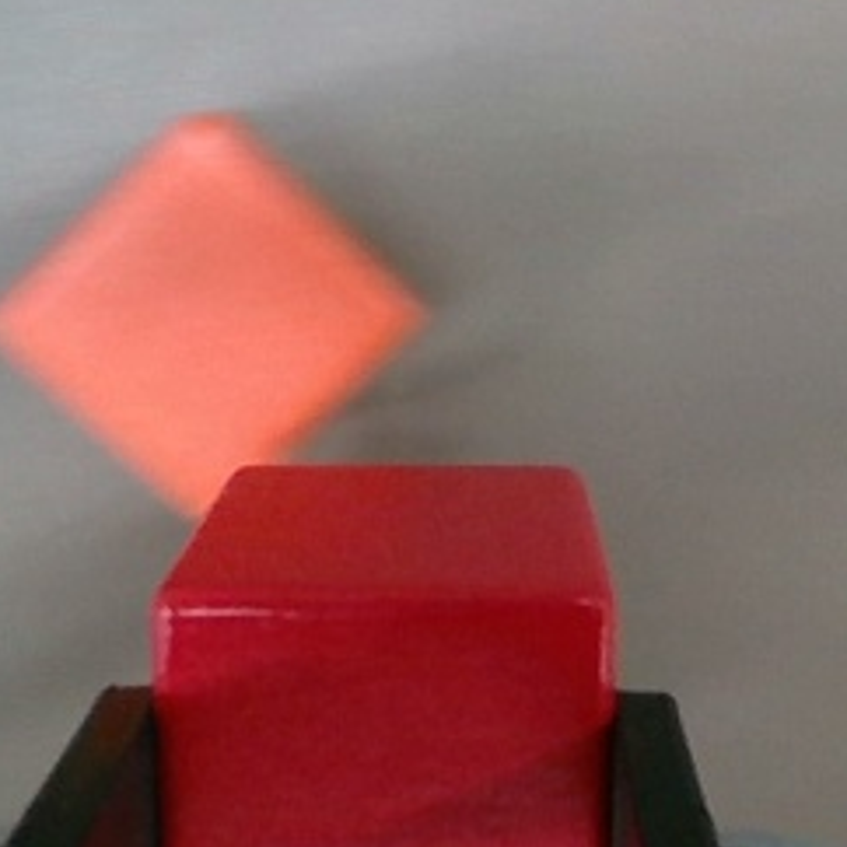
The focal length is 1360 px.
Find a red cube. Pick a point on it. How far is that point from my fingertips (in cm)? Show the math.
Where the fingertips would meet: at (384, 762), depth ≈ 16.4 cm
Red cube: at (383, 740), depth ≈ 15.0 cm
Forward = object depth − fingertip depth = 15.0 − 16.4 = -1.4 cm
Right of the fingertips ≈ 0.1 cm
Down from the fingertips ≈ -0.8 cm
Distance = √(forward² + right² + down²) = √((-1.4)² + 0.1² + (-0.8)²) = 1.6 cm
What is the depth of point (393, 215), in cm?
27.4
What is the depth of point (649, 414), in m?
0.287
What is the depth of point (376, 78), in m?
0.271
